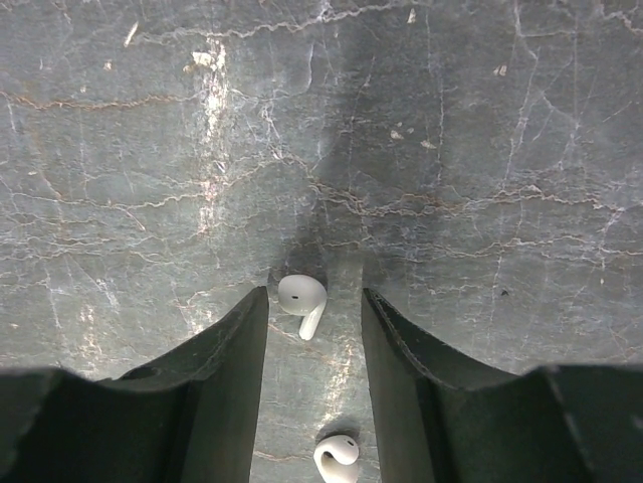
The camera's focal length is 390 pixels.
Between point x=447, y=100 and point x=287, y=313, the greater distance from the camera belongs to point x=287, y=313.
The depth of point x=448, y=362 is 79 millimetres.
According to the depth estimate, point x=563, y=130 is 119 millimetres from the camera.
